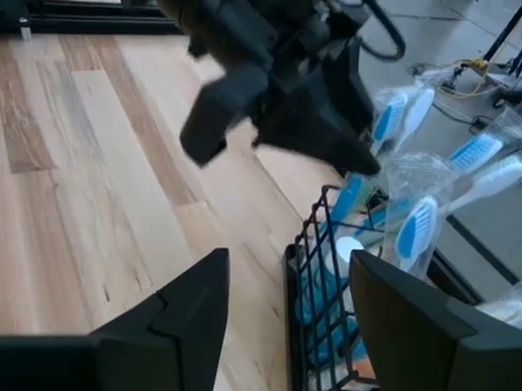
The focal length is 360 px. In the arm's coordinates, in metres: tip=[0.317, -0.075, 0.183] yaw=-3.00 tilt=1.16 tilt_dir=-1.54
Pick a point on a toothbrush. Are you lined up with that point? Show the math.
Toothbrush: pixel (415, 235)
Going straight down, the gripper lands: below the image
Gap right in the image: about 0.071 m
Gap up in the image: about 0.043 m
Image right, in the arm's axes = (cos(yaw), sin(yaw)) = (cos(-3.00), sin(-3.00)) = (-0.990, -0.141)
Image up, in the arm's axes = (-sin(yaw), cos(yaw)) = (0.141, -0.990)
Move = gap right * image right + gap up * image up = 0.071 * (-0.990, -0.141) + 0.043 * (0.141, -0.990) = (-0.064, -0.053) m
Goal = tip + move = (0.317, -0.075) + (-0.064, -0.053) = (0.253, -0.128) m
Distance to move = sqrt((-0.064)^2 + (-0.053)^2) = 0.083 m
Lined up (within 0.02 m)? 0.083 >= 0.02, so no
